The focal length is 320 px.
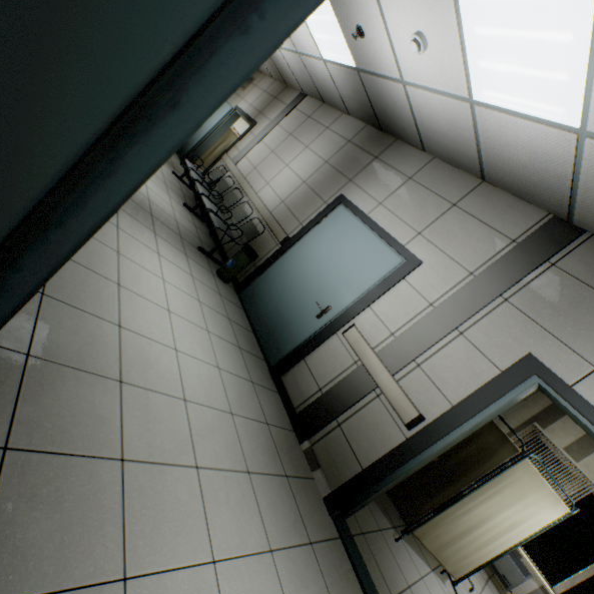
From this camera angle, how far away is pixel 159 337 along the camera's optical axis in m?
2.61

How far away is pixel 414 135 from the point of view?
4.18 m

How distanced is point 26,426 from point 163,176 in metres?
5.96

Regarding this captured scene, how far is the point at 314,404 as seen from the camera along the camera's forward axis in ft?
11.2

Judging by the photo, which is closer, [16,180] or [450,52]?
[16,180]

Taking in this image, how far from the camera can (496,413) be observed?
2.60 metres

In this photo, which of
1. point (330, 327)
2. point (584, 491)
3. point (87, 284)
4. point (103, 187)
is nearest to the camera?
point (103, 187)

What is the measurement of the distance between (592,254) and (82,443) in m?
3.84

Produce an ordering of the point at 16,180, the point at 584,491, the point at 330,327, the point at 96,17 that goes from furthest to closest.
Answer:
the point at 584,491 > the point at 330,327 > the point at 16,180 > the point at 96,17

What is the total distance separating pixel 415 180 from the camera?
4139mm

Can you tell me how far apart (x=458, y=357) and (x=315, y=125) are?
515 cm

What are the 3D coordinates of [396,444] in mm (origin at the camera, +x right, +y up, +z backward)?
(880, -1309, -2812)

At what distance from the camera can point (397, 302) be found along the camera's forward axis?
3.47 metres

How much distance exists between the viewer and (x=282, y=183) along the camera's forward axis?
581cm

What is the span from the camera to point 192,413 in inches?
90.3

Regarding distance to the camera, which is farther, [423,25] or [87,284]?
[423,25]

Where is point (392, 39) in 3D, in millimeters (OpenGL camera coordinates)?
(942, 2542, -3199)

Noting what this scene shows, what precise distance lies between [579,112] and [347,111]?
4140 millimetres

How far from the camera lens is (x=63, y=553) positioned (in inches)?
46.8

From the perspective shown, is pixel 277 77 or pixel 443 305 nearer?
pixel 443 305

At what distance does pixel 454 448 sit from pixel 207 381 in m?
3.00

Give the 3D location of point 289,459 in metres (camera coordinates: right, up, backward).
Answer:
(-0.06, -1.49, -2.92)

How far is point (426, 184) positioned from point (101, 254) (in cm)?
366
